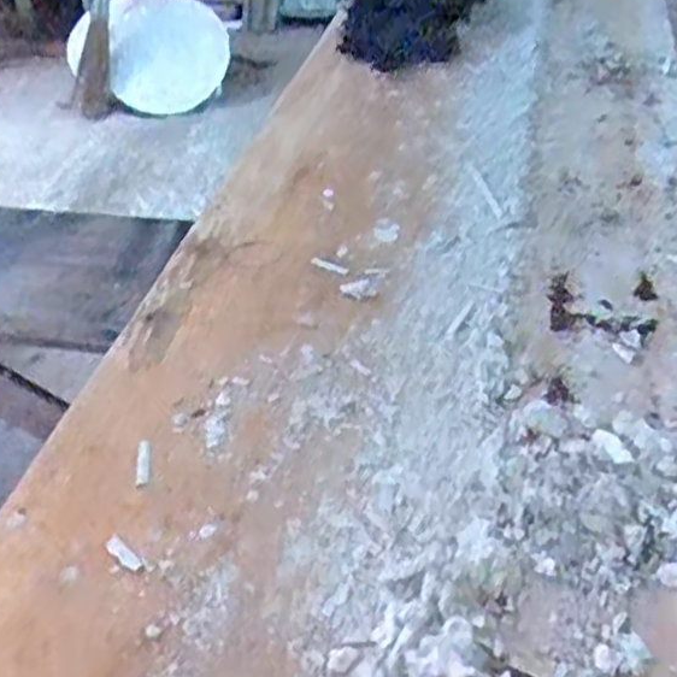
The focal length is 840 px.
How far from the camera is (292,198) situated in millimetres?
1049

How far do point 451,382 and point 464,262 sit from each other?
184mm

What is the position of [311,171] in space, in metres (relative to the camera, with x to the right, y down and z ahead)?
(-0.035, -0.217, 1.086)

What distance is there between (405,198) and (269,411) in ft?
1.259

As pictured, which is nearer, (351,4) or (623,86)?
(623,86)

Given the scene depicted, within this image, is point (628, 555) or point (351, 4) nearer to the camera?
point (628, 555)

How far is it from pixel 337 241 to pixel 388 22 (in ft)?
2.010

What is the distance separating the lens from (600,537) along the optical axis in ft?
2.043

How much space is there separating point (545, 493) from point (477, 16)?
3.282ft

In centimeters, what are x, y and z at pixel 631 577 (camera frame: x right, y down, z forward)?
(21.0, 17.1, 60.4)

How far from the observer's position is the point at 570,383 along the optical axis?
769 millimetres

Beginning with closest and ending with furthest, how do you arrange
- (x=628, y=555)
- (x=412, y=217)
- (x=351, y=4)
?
(x=628, y=555) < (x=412, y=217) < (x=351, y=4)

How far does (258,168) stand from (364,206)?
0.164 m

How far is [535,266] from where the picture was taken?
2.951 feet

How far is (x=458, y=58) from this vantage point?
128.9cm

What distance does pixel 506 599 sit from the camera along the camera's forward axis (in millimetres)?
600

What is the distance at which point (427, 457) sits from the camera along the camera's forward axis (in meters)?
0.715

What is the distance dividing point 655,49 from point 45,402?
3.627ft

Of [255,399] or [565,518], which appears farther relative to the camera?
[255,399]

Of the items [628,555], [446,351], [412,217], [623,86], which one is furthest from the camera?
[623,86]

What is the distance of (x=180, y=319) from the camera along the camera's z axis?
88.1cm

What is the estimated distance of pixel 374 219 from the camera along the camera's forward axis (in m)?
1.000

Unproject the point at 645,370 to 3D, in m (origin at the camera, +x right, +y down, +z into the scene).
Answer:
(0.286, 0.030, 0.782)
